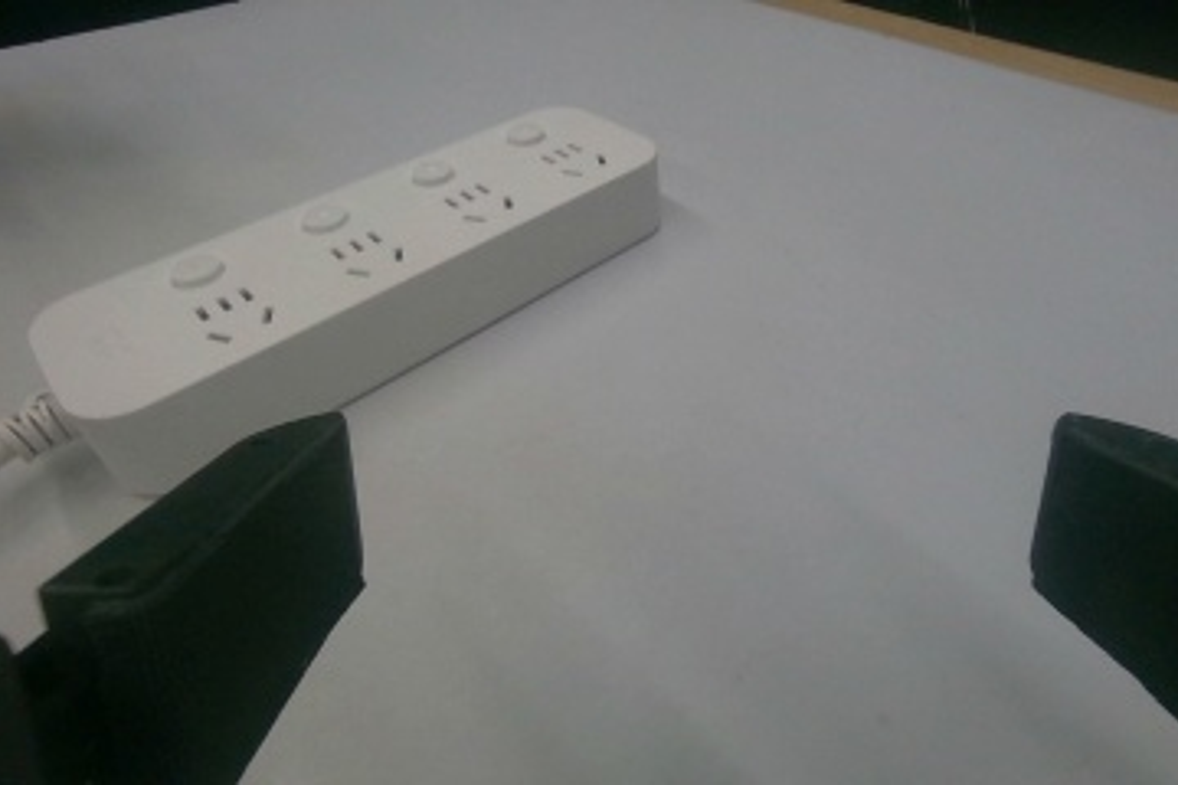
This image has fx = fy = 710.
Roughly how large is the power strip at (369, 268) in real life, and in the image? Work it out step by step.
True size: about 20.1 cm
Edge pixels: (68, 417), (638, 137)
Size in the image = sqrt((638 - 68)^2 + (417 - 137)^2) = 635 px
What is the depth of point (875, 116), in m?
0.358
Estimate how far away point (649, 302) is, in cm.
25.1
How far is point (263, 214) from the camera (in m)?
0.306
